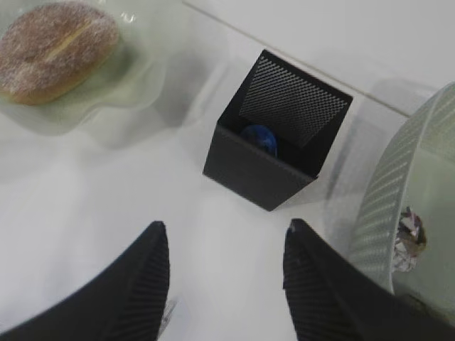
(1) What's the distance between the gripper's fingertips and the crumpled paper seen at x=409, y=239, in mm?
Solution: Around 240 millimetres.
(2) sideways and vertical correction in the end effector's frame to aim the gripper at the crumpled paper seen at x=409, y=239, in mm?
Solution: 159 millimetres right, 114 millimetres down.
